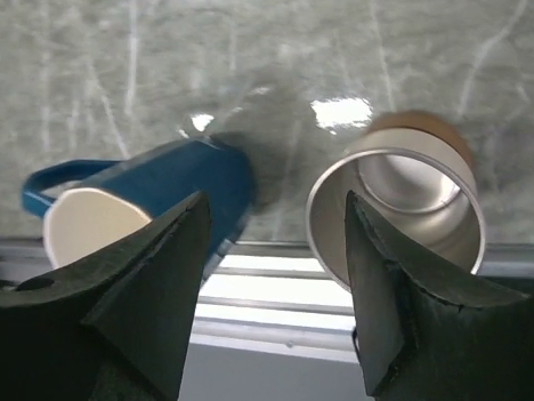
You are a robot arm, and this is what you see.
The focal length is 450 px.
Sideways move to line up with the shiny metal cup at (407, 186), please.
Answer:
7.6 cm to the right.
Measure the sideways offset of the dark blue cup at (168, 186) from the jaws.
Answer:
5.6 cm to the left.
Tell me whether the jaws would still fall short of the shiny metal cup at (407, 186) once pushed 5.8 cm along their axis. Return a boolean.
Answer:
True
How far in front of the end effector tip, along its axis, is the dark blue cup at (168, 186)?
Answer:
Approx. 4.7 cm.
